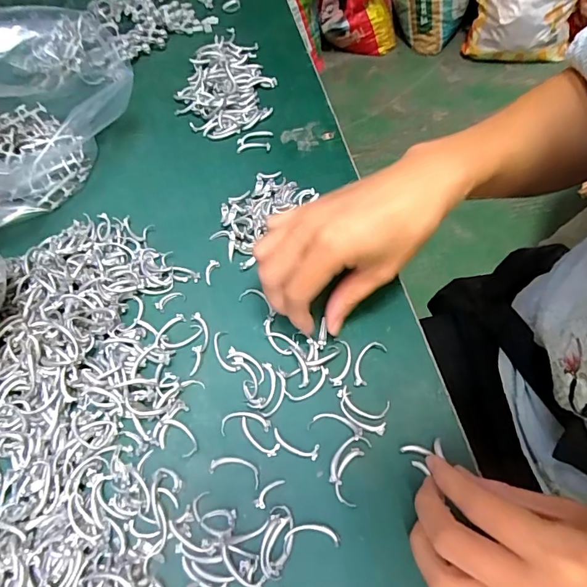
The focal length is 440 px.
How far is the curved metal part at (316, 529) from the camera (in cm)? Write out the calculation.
Endpoints: (285, 533), (339, 539)
Real size ≈ 3.0 cm
Size in pixels = √((339 - 285)² + (539 - 533)²) = 54 px
Depth = focal length · real size / size in pixels = 440 · 3.0 / 54 = 24.4 cm
